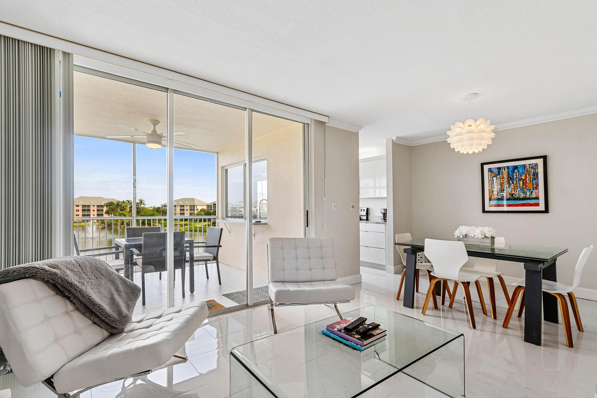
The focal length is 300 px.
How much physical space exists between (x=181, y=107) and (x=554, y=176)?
4.85m

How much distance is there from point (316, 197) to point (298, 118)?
43.1 inches

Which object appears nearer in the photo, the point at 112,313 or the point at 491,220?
the point at 112,313

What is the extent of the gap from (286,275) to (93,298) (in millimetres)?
1796

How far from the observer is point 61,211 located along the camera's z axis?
7.54 feet

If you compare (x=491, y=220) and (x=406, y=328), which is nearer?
(x=406, y=328)

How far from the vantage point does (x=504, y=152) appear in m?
4.52

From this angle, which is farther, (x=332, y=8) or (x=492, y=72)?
(x=492, y=72)

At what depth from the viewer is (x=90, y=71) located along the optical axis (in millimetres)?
2535

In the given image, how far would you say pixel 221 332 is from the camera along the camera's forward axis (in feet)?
9.15

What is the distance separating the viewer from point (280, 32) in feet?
7.16

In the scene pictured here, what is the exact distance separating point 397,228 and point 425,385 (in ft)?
11.8

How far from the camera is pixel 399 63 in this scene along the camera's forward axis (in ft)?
8.68

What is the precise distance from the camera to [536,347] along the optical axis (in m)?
2.45

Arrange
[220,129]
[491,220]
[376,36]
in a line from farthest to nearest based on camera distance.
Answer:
[491,220]
[220,129]
[376,36]

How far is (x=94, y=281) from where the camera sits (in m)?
1.92

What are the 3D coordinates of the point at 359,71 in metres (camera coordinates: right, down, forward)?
(0.58, -1.20, 2.81)

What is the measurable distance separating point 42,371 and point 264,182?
8.60 ft

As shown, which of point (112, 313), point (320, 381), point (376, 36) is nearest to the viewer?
point (320, 381)

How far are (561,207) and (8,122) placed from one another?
5.92 meters

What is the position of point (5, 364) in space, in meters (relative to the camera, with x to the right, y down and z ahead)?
(-1.85, 1.05, 1.88)

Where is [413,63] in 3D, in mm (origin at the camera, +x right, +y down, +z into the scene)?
(1021, -1203, 2635)

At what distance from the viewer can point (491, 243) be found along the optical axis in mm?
3358
